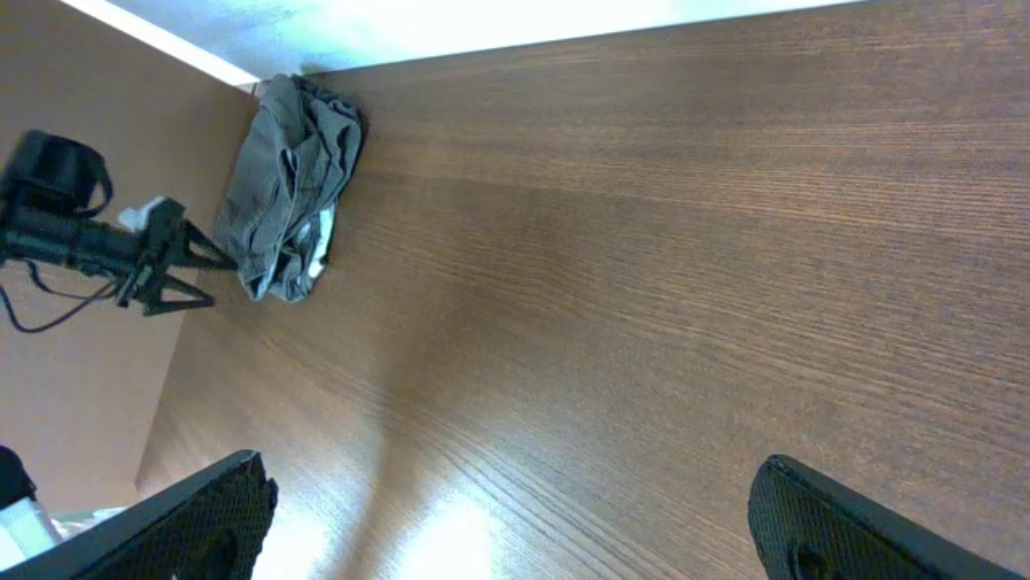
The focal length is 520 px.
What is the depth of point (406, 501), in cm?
50.7
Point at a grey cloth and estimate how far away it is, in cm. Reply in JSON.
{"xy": [298, 153], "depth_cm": 67.3}
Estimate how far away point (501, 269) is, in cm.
49.2
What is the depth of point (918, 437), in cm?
27.5
